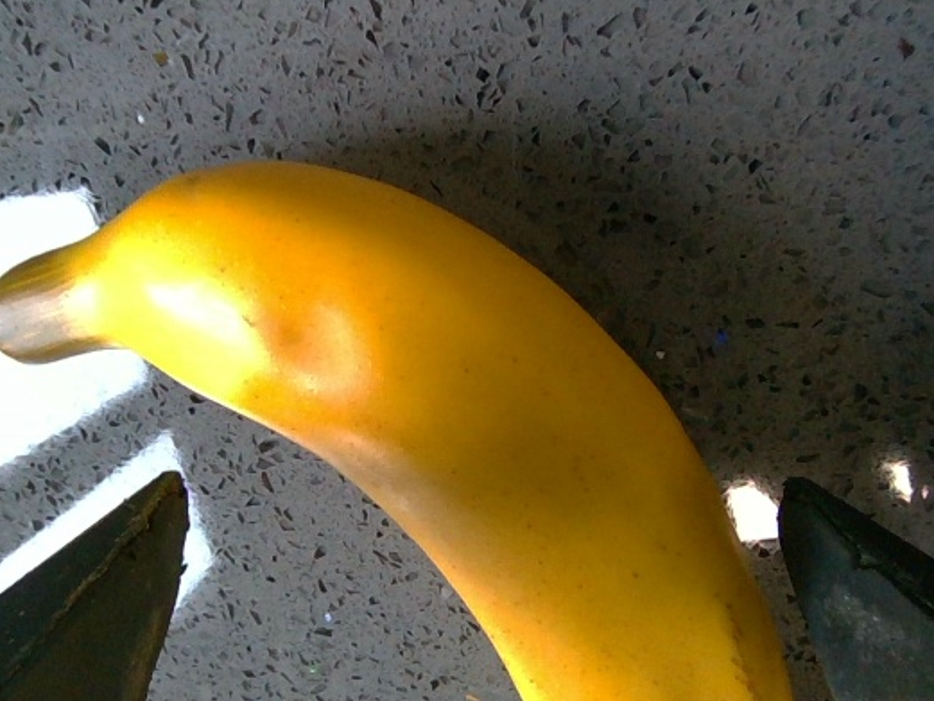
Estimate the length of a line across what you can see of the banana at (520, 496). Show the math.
Actual span ≈ 10.8 cm
Opposite edges: (130, 206), (793, 699)
Span in the image = √((793 − 130)² + (699 − 206)²) = 826 px
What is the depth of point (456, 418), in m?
0.083
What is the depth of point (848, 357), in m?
0.112
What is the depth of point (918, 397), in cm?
11.2
